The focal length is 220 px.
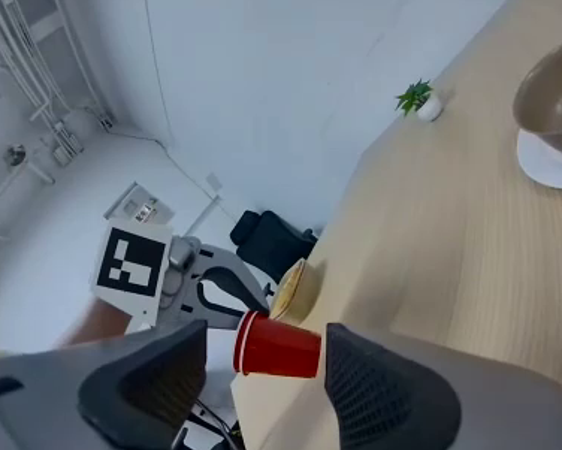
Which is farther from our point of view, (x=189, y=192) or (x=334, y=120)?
(x=189, y=192)

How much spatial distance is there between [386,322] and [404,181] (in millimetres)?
296

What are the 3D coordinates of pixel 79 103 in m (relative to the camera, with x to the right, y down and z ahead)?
(-2.002, -1.206, 1.588)

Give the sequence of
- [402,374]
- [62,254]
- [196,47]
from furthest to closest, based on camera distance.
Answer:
[62,254] → [196,47] → [402,374]

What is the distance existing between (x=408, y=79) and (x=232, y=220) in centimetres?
184.5

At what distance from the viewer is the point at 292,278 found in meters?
0.503

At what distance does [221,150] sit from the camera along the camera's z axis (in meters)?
1.627

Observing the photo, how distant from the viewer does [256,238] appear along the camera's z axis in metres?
2.013

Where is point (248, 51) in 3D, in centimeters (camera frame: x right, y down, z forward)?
(-13.4, -77.7, 84.8)

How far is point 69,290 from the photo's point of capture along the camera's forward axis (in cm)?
154.0

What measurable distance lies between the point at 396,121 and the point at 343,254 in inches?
22.46

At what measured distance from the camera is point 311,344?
8.95 inches

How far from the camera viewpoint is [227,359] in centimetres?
188.1

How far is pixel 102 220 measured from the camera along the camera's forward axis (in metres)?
1.795

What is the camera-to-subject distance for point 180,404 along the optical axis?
6.8cm

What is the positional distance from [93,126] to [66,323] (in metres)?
2.062

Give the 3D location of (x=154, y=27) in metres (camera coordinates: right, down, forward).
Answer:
(-0.704, -1.125, 0.906)

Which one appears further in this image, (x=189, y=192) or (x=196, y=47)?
(x=189, y=192)

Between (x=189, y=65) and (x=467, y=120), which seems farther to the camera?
(x=189, y=65)

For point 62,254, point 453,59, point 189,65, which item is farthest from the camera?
point 62,254

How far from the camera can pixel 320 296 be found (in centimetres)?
46.3

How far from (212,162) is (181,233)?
0.736 m

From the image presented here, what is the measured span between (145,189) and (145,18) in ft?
4.972
